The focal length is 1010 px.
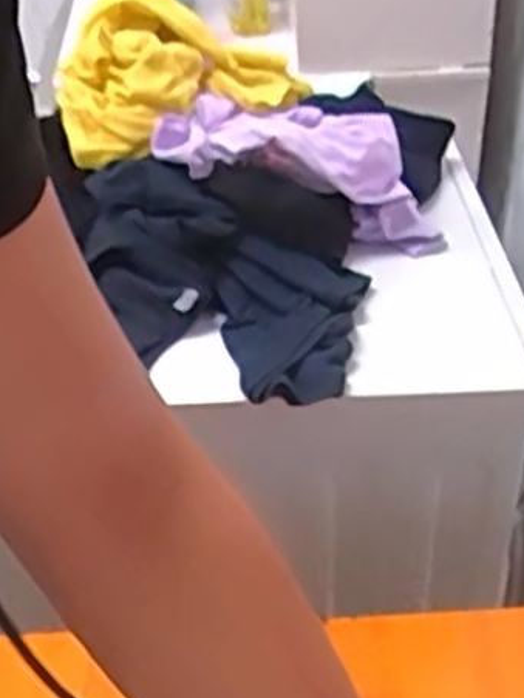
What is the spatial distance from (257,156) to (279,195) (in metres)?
0.041

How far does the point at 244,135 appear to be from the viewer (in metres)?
0.988

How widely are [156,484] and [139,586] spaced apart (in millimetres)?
38

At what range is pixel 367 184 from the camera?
3.364ft

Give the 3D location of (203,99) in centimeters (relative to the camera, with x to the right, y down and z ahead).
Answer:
(-5.5, -23.8, 101.4)

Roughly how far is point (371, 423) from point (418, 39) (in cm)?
60.3

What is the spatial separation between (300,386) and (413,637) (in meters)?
0.231

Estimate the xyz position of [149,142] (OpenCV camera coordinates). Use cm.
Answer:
(-10.2, -18.6, 96.2)

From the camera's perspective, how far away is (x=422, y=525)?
86.8 centimetres

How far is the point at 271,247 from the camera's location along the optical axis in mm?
951

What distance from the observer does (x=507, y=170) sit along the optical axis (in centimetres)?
134.1

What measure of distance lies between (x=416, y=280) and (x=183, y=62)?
1.013 ft

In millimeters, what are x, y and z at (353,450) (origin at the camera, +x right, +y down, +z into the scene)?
(79, 88, 870)

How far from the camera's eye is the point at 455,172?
117.6 centimetres

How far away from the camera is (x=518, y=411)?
853 mm

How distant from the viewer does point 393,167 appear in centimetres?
103.1

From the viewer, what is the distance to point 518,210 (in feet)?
4.254
